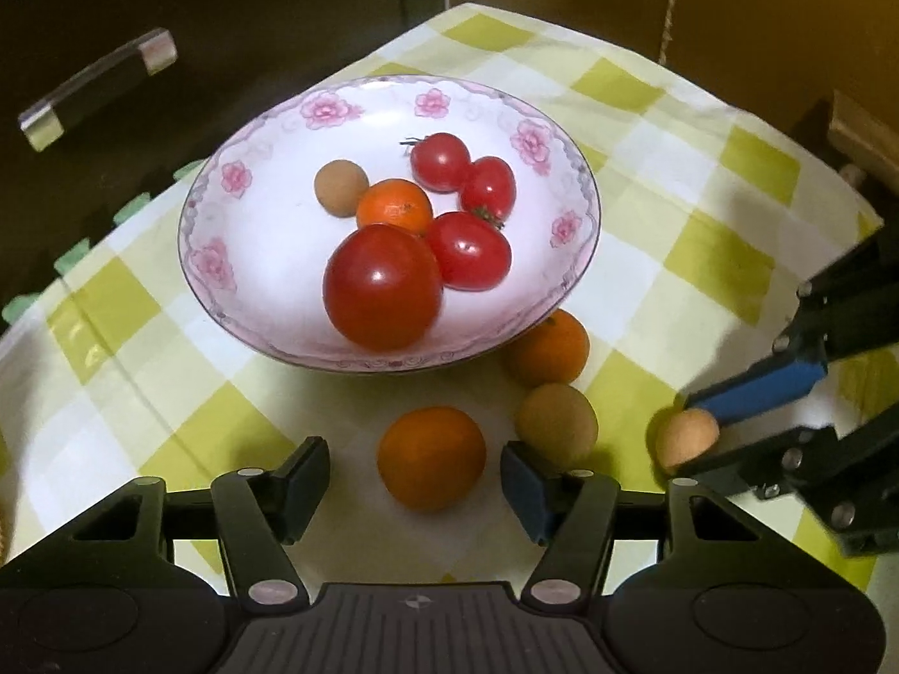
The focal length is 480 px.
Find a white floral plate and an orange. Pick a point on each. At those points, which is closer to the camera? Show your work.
White floral plate: pixel (256, 243), depth ≈ 20.4 cm
Orange: pixel (430, 457), depth ≈ 13.7 cm
Comparison: 13.7 < 20.4
Closer: orange
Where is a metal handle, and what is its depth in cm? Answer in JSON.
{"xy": [146, 56], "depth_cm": 17.9}
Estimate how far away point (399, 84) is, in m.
0.23
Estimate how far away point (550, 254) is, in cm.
18.5
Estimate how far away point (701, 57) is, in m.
0.52
